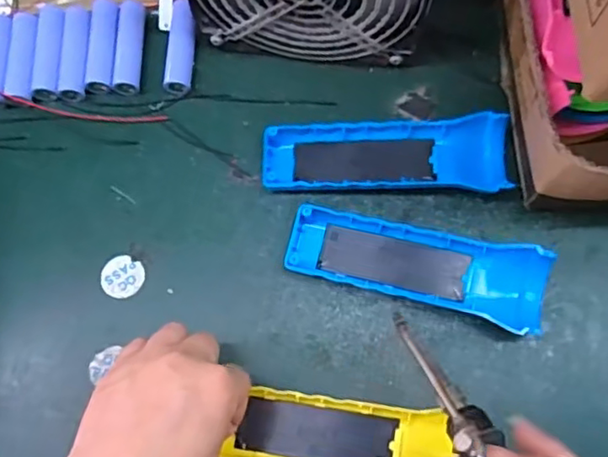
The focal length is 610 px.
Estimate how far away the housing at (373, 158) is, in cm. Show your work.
Edges: (262, 152), (506, 152)
Actual span ~ 15.8 cm
Span in the image = 506 - 262 = 244 px
Depth = focal length * actual span / span in the image = 610 * 15.8 / 244 = 39.5 cm
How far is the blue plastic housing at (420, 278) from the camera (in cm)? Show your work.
Edges: (288, 238), (544, 295)
Actual span ~ 15.9 cm
Span in the image = sqrt((544 - 288)**2 + (295 - 238)**2) = 262 px
Depth = focal length * actual span / span in the image = 610 * 15.9 / 262 = 37.0 cm
